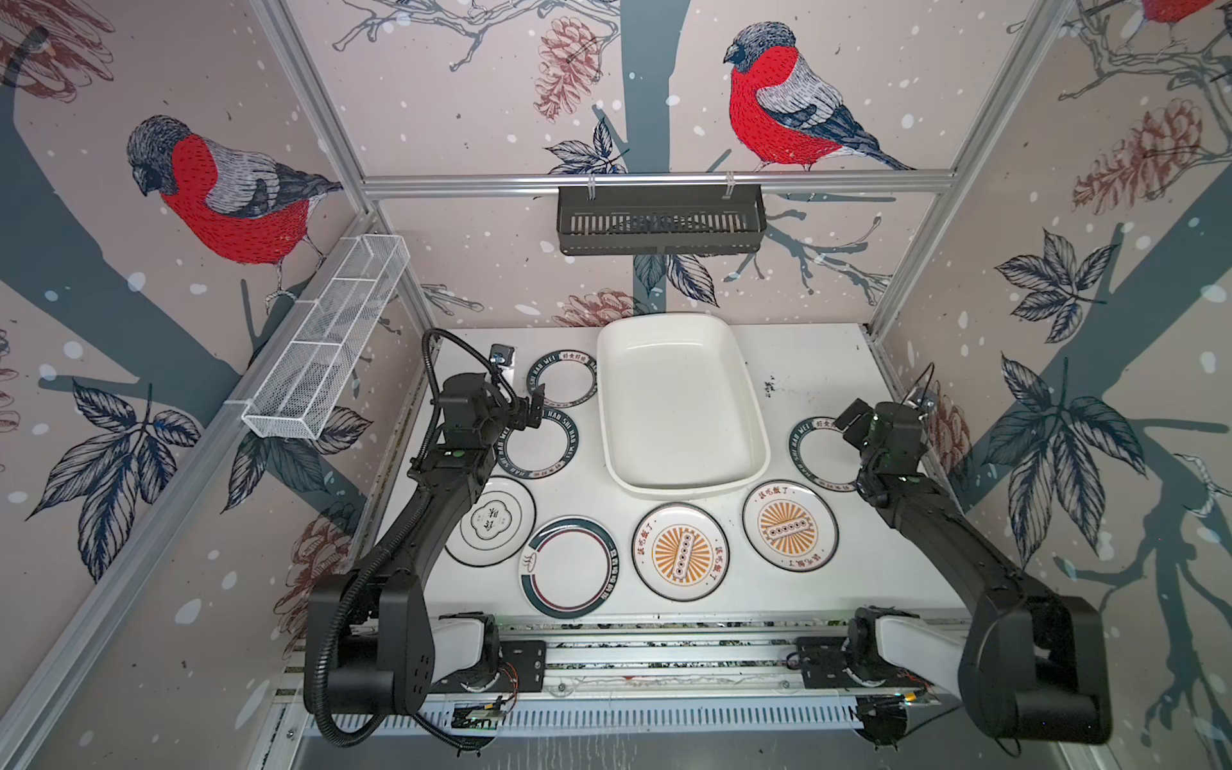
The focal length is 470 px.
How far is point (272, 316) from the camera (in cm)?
74.8
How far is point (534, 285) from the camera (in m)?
1.18
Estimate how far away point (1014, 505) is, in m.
0.82
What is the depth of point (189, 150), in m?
0.61
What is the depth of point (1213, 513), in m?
0.53
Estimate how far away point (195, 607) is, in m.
0.60
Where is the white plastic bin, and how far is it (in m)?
(682, 414), 1.053 m
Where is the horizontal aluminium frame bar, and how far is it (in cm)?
(723, 184), 92.2 cm
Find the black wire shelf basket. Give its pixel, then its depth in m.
(617, 220), 0.957 m
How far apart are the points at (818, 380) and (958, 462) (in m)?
0.32
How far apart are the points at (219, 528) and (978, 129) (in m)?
1.40
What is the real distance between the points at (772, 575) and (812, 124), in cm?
84.6
